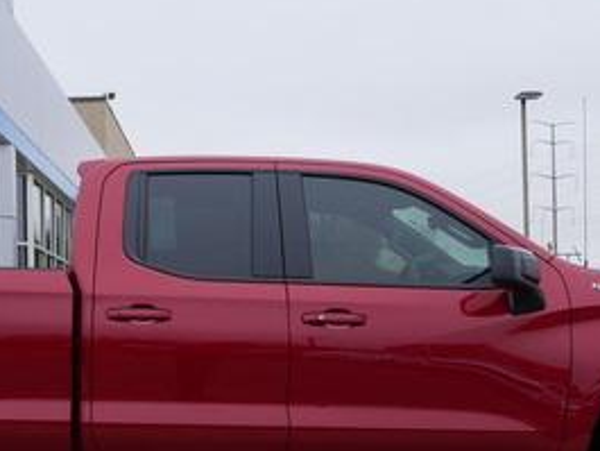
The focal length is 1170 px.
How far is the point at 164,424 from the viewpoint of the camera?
5358 millimetres

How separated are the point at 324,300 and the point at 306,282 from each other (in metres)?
0.13

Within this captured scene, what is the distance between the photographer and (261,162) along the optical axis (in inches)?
232

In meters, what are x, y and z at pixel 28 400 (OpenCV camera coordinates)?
(-1.27, 0.81, 5.37)

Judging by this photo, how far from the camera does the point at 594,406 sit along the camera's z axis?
5.54 meters

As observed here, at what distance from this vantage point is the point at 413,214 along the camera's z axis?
581 cm

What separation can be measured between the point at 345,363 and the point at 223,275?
716 mm

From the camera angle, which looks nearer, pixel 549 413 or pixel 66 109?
pixel 549 413

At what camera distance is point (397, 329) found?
216 inches

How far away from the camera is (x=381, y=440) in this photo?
544cm

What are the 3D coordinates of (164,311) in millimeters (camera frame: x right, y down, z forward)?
(-633, 400, 5428)

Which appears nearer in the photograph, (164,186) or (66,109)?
(164,186)

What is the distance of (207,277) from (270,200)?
515 mm

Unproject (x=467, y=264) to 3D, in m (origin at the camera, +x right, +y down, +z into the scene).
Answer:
(0.79, 0.19, 5.69)

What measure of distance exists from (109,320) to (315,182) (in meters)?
1.24

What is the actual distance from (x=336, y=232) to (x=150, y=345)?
3.51 ft

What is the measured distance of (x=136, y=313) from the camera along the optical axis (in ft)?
17.8

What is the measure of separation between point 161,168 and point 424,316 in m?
1.48

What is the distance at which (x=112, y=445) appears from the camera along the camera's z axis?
537 centimetres

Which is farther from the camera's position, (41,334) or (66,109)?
(66,109)

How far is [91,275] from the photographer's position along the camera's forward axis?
550 cm
